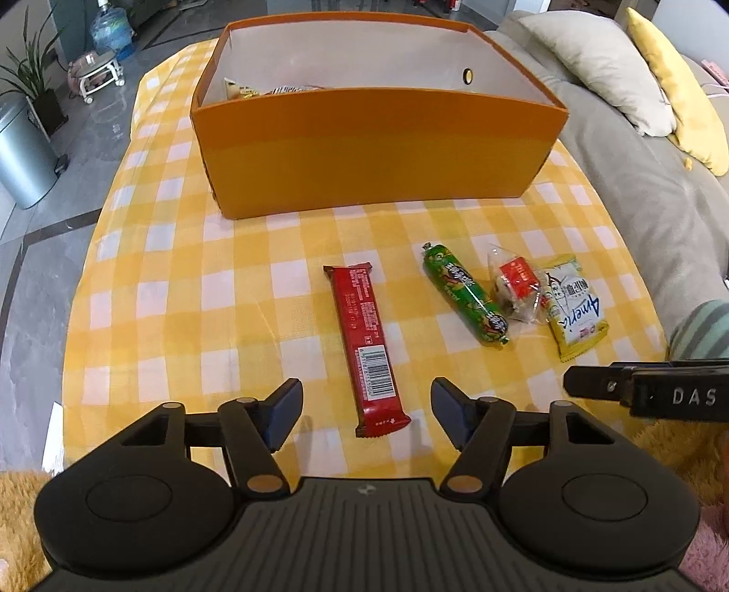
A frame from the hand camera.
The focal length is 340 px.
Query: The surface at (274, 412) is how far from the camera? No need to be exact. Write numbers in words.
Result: Four inches.
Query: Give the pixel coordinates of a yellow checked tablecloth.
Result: (205, 273)
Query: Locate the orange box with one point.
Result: (378, 150)
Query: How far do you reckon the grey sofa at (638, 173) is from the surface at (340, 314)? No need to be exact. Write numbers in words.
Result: Twenty-three inches.
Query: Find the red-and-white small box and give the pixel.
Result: No red-and-white small box in this image.
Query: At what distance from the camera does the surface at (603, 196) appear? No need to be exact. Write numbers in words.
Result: Nineteen inches.
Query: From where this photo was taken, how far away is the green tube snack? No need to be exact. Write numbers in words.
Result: Nine inches.
